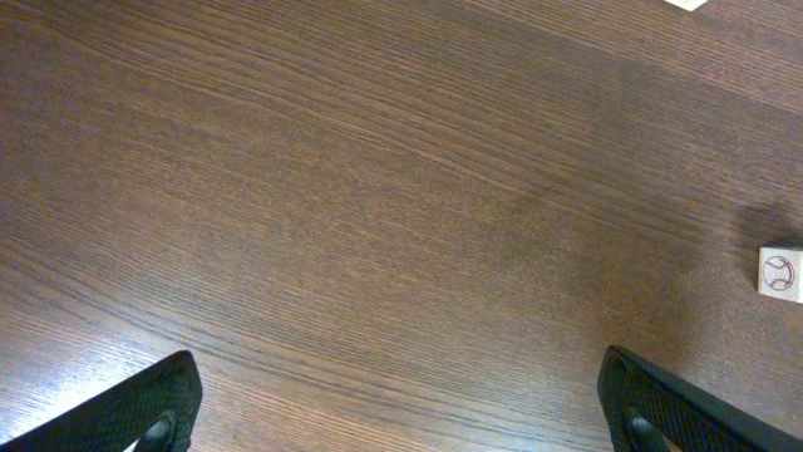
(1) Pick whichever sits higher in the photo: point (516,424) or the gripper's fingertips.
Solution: the gripper's fingertips
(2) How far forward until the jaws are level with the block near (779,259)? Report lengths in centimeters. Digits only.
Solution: 14.3
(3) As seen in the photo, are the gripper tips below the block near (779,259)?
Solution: yes
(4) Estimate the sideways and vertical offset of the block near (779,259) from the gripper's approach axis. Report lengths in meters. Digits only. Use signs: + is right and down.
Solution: (+0.232, +0.055)
